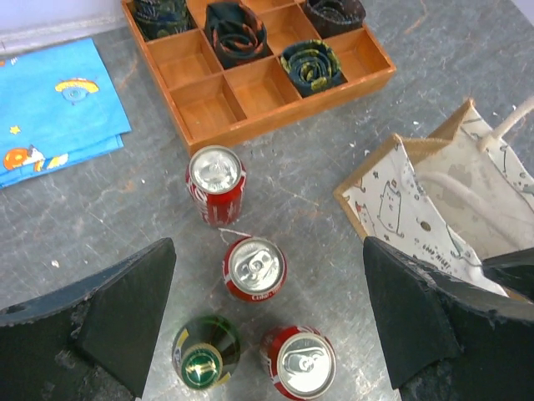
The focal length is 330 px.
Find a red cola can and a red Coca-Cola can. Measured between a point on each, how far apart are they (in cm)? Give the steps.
Red cola can: pixel (297, 354), depth: about 29.0 cm
Red Coca-Cola can: pixel (215, 175), depth: about 33.6 cm
Difference across the image: about 18.3 cm
Depth difference = 33.6 - 29.0 = 4.6 cm
Distance = sqrt(difference across the image^2 + depth difference^2) = sqrt(18.3^2 + 4.6^2) = 18.9 cm
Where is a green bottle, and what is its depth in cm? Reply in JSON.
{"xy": [206, 350], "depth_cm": 21.8}
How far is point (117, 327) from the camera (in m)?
0.094
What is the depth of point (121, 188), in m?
0.433
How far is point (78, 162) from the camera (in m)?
0.434
